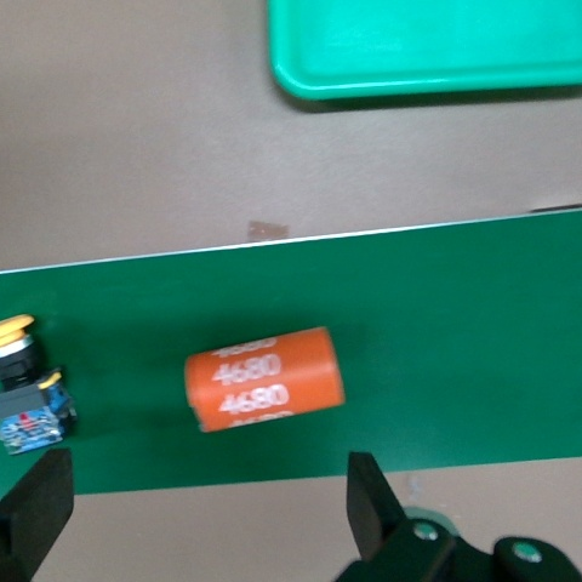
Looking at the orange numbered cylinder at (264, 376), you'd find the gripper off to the left in this shot.
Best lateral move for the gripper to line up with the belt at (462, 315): right.
